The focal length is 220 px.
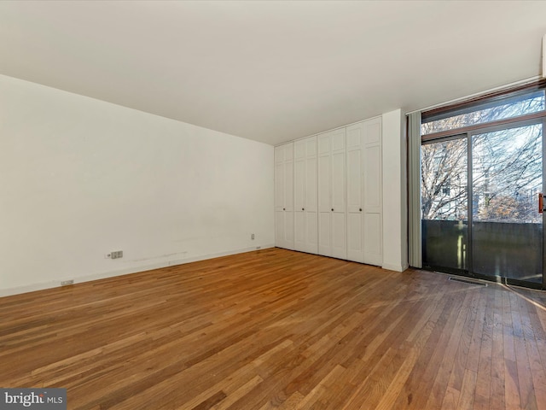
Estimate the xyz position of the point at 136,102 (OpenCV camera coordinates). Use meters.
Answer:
(-2.21, -1.65, 3.49)

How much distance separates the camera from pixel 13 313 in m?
2.32

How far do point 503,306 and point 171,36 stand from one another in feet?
14.8

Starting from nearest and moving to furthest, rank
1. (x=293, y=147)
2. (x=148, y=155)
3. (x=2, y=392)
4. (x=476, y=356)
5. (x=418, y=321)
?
(x=2, y=392) < (x=476, y=356) < (x=418, y=321) < (x=148, y=155) < (x=293, y=147)

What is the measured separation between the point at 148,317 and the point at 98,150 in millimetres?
2776

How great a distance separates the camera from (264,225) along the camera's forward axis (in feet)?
19.2

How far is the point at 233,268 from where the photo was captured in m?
3.96

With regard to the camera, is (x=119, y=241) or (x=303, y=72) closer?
(x=303, y=72)

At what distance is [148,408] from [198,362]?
0.40m

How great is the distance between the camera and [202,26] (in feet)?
6.41

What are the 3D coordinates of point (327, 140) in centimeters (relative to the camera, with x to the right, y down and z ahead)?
(121, -143, 479)

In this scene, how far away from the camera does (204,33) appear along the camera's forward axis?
204 centimetres

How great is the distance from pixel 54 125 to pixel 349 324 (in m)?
4.60

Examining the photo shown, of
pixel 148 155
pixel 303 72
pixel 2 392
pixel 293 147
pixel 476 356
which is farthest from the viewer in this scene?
pixel 293 147

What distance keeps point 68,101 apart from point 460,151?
610 cm

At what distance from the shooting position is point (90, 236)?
3.33m

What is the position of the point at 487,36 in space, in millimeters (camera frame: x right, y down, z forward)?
(2069, -1625, 2076)

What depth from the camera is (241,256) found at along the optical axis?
16.1 ft

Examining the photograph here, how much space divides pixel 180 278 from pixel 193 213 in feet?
4.83

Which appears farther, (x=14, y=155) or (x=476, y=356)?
(x=14, y=155)

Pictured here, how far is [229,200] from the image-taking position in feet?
16.7

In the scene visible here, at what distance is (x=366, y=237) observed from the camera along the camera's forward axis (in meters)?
4.15
